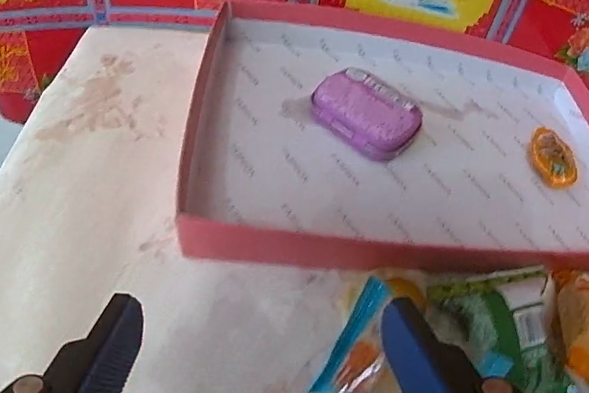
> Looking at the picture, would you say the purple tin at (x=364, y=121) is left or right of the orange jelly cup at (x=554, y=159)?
left
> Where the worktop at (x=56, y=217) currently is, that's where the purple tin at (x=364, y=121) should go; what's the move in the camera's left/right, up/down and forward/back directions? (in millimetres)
148 millimetres to the left, 49 millimetres down, 32 millimetres back
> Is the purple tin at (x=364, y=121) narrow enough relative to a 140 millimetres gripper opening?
yes
